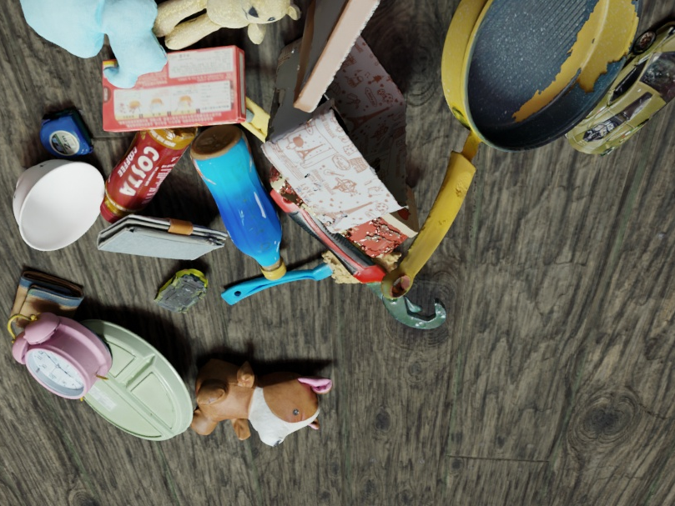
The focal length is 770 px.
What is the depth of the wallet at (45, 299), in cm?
109.8
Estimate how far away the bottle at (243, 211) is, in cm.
89.9
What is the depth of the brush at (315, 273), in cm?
98.6
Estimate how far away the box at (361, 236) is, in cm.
84.8
